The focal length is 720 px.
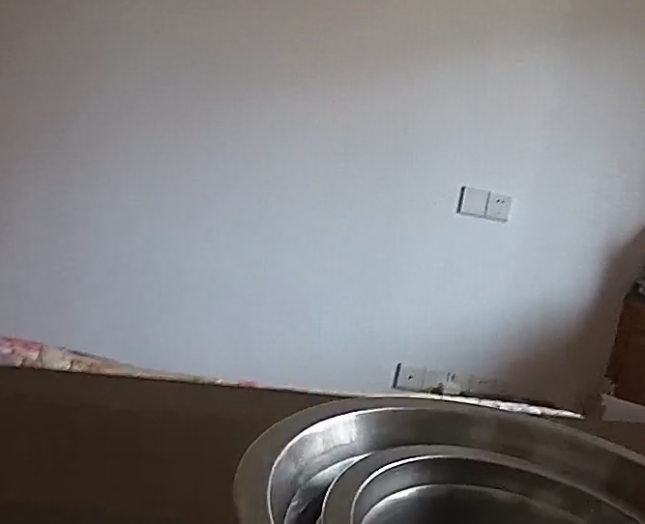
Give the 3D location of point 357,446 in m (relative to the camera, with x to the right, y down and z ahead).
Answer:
(0.010, 0.051, 0.197)

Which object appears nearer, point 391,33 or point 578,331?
point 391,33

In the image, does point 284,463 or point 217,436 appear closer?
point 284,463

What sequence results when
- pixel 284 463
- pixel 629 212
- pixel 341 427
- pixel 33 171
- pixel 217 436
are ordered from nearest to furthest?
pixel 284 463 < pixel 341 427 < pixel 217 436 < pixel 33 171 < pixel 629 212

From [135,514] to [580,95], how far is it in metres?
2.16

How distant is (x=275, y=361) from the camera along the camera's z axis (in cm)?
223.3

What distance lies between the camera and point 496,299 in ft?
7.45

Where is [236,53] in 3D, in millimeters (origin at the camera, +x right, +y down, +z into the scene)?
(-251, -617, 2059)

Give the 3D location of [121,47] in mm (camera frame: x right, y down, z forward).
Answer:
(-585, -647, 2020)

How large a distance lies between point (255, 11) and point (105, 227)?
775 millimetres

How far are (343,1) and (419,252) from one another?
80.4cm

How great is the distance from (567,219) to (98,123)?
1476 mm

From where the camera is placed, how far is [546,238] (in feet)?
7.39

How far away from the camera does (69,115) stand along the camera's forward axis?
2036 mm

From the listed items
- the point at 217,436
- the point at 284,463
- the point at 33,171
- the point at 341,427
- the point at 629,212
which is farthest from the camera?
the point at 629,212

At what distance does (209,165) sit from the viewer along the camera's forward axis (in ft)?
6.92

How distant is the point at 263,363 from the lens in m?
2.23

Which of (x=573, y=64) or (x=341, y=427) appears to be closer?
(x=341, y=427)

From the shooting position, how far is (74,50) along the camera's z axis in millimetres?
2005

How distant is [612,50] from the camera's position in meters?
2.16

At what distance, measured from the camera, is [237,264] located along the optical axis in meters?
2.17

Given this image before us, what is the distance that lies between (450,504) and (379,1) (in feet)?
6.78

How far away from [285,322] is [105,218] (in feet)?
2.08
